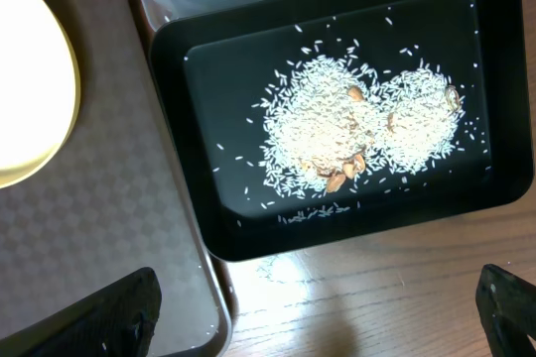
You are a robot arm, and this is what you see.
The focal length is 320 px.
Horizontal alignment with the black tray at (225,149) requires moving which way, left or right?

left

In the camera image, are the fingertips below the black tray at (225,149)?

yes

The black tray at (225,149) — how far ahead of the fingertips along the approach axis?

roughly 7.6 in

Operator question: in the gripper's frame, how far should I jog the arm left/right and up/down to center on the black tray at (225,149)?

left: 3.0 in and down: 0.9 in

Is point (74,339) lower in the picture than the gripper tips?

yes

